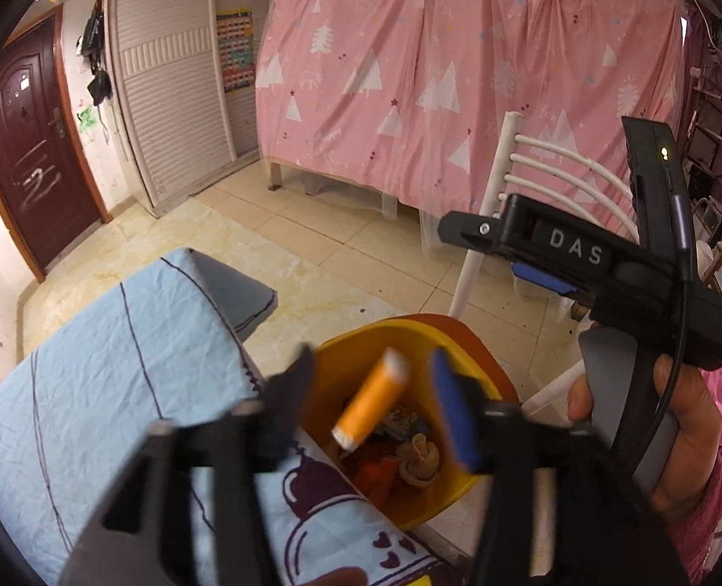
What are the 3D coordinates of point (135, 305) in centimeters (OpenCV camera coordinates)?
(-21.2, 1.3, 21.6)

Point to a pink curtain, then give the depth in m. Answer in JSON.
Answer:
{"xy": [464, 88], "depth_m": 0.879}

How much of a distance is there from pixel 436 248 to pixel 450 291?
227 millimetres

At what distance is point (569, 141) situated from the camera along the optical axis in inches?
31.95

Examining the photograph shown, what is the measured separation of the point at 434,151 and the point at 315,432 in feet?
3.606

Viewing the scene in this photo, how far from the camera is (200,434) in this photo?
0.222 ft

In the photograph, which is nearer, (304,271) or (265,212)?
(304,271)

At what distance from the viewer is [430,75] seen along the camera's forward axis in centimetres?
92.5

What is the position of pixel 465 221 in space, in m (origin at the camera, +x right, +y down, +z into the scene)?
(0.053, -0.036, 0.139)

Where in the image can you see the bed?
[97,364]

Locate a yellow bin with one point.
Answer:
[464,495]

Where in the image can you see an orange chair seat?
(470, 345)

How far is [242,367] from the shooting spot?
186mm

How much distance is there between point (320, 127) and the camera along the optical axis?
1.303m

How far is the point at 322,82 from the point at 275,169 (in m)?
0.728

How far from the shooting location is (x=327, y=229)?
1.515 m

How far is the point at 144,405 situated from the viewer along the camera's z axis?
15.8cm

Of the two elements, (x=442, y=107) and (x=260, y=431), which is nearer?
(x=260, y=431)

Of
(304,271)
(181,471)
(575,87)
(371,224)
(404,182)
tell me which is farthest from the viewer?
(371,224)

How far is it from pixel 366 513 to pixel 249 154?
250.6 cm

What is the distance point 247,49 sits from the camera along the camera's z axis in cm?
152.4
